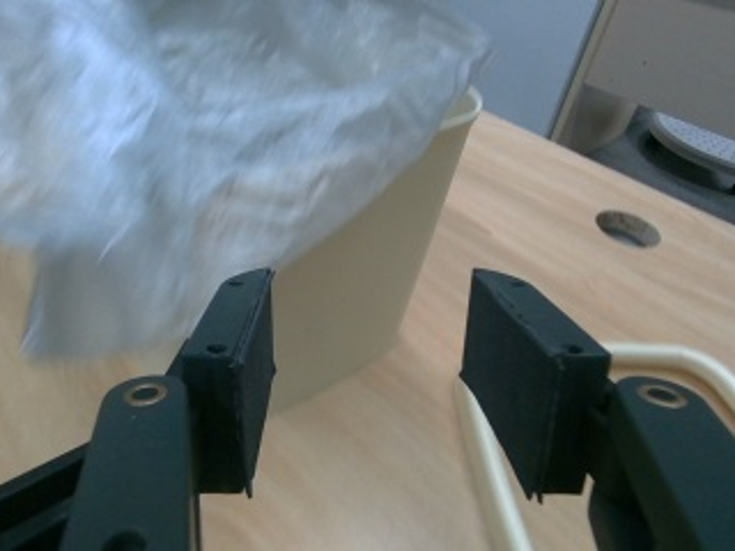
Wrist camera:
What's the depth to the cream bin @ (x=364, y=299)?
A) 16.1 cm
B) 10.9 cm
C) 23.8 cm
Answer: C)
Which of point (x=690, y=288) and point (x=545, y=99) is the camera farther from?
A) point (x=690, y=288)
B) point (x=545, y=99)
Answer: B)
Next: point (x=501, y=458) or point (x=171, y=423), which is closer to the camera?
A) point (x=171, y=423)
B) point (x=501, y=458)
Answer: A)
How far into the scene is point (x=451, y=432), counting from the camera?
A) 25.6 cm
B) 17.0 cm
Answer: A)
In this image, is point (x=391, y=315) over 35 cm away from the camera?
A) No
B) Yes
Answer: A)
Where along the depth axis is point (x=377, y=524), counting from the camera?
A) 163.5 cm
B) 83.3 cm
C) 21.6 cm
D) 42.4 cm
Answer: C)
